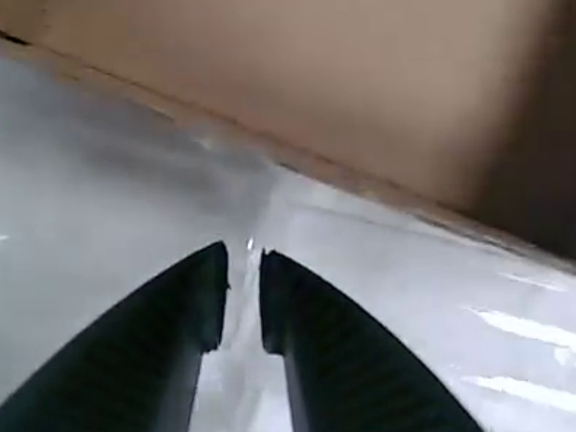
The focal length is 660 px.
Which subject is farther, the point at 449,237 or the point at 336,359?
the point at 449,237

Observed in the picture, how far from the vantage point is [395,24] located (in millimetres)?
174

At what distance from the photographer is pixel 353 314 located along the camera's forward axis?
120 mm

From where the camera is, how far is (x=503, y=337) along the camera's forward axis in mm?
168

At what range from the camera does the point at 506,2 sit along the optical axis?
0.173 metres

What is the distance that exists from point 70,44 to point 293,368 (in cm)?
11.3

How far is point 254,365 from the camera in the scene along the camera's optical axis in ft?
0.561

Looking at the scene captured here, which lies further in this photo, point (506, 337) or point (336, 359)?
point (506, 337)

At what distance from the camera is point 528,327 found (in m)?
0.168

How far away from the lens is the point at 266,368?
17.1 centimetres

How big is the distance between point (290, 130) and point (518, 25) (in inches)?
2.59

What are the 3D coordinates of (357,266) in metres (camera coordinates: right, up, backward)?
(0.018, -0.013, -0.169)

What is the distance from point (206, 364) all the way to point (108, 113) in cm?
7.0

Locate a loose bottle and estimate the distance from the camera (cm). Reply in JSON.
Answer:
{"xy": [502, 333], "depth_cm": 16.8}

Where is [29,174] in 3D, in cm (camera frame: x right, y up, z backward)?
(-6.7, 1.1, -16.9)

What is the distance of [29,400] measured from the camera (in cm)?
9.5

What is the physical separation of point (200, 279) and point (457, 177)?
0.260 ft
